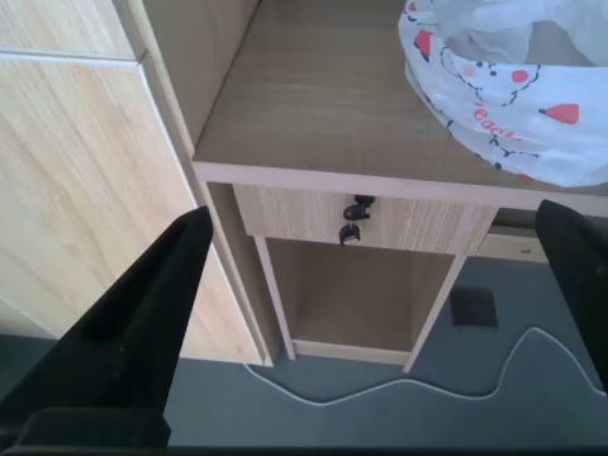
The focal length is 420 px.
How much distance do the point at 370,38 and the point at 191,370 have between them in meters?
0.832

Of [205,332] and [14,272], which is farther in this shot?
[205,332]

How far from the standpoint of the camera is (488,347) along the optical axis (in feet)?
3.335

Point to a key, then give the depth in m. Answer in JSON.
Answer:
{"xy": [355, 214], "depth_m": 0.450}

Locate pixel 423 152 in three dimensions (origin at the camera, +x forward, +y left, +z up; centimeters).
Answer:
(42.3, -12.4, 7.5)

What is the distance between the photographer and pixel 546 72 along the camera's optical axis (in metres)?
0.301

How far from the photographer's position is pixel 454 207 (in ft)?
1.456

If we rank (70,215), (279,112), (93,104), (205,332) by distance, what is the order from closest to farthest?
(93,104), (279,112), (70,215), (205,332)

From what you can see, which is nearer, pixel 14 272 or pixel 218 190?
pixel 218 190

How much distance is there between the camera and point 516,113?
34.4 cm

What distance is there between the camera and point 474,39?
1.687ft

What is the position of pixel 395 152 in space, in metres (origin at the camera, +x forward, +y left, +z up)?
(0.424, -0.095, 0.075)

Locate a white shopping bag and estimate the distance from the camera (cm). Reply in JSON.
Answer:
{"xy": [542, 76], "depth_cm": 30.5}

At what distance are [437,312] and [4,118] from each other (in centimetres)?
63.5

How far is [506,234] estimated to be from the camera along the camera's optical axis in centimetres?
48.1

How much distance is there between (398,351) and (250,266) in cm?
42.0

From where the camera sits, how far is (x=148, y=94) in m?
0.363

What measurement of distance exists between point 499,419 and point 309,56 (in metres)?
0.885

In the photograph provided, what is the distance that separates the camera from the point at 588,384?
0.950 m
